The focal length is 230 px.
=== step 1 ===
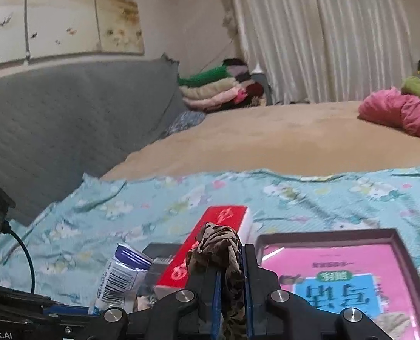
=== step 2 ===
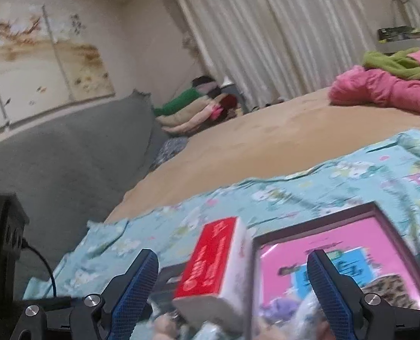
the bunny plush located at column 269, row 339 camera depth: 0.6 ft
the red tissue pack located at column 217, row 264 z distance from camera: 0.9 ft
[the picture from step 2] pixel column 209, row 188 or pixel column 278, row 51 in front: pixel column 209, row 188
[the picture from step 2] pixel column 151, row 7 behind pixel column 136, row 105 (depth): 2.3 ft
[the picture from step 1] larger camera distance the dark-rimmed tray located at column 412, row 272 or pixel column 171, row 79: pixel column 171, row 79
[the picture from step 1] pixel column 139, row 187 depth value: 2.4 ft
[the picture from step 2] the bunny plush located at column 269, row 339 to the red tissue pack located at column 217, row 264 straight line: 0.4 ft
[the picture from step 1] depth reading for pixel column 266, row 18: 7.5 ft
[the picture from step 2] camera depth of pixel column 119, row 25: 7.7 ft
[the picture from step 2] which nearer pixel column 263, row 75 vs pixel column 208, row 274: pixel column 208, row 274
